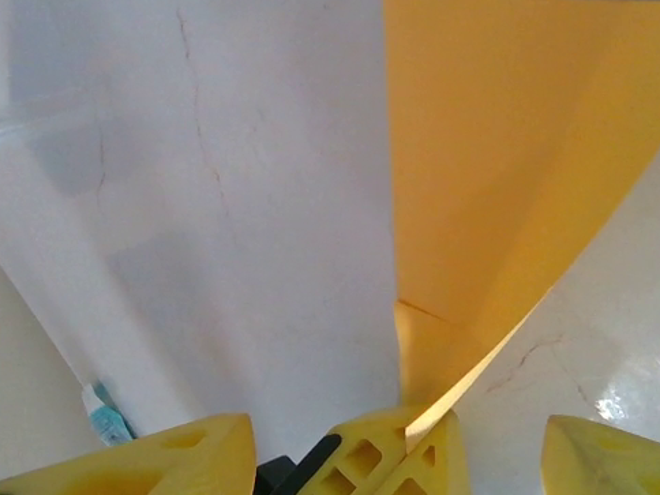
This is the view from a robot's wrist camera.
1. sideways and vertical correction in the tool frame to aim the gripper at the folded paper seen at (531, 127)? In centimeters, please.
The sideways and vertical offset from the gripper's axis to the folded paper seen at (531, 127) is 3.3cm to the right and 3.9cm up.
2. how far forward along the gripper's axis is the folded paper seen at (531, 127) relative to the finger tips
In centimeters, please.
Roughly 6.6cm ahead of the tips.
